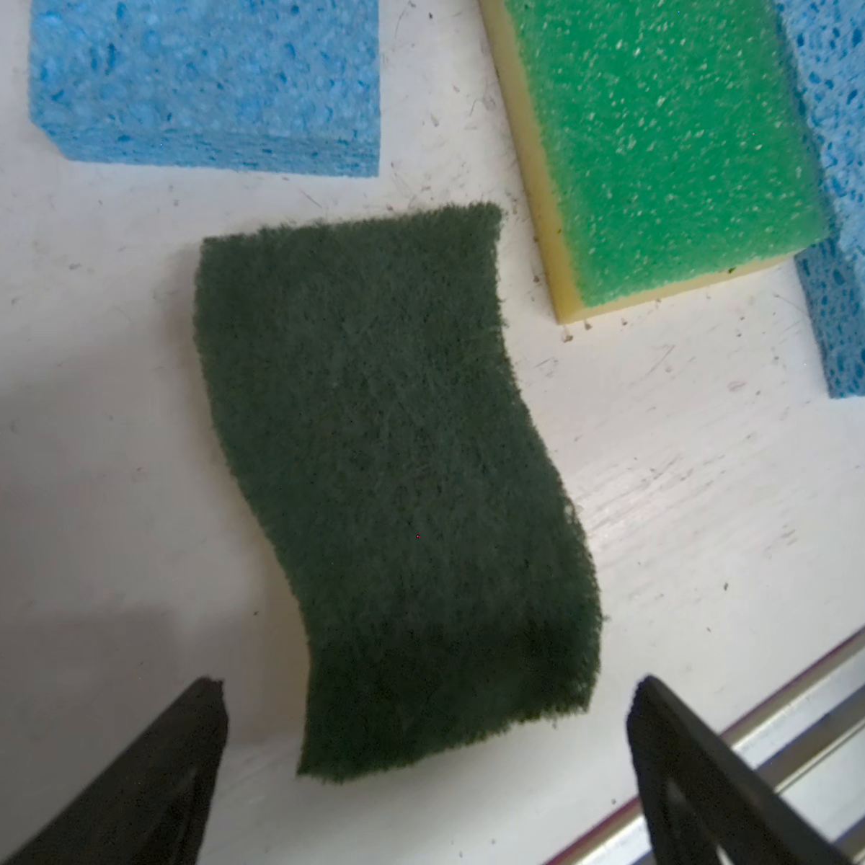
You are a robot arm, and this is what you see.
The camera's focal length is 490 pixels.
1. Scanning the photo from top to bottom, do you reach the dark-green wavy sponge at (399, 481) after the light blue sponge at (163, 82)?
yes
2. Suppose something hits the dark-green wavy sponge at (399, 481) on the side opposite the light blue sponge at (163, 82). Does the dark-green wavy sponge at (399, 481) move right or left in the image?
left
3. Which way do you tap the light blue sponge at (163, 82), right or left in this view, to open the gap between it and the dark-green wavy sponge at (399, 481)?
left
